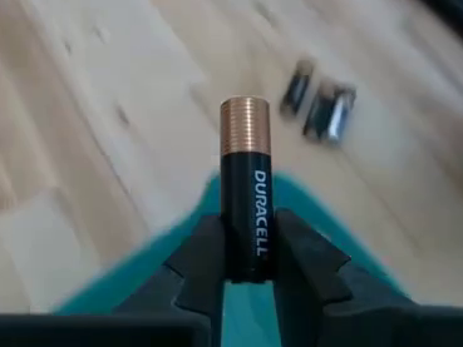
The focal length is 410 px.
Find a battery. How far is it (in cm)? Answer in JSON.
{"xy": [244, 187], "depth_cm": 10.0}
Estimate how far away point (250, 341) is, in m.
0.224
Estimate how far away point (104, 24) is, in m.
0.322
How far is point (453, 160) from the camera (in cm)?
29.5
